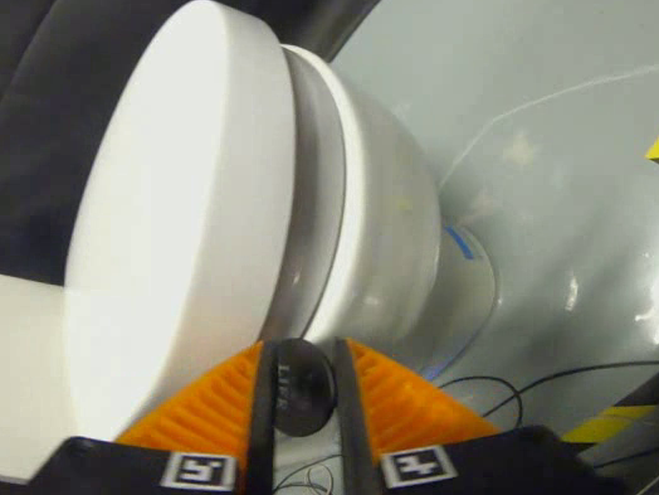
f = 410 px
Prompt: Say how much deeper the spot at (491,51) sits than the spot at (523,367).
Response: Something like 10.1 cm.

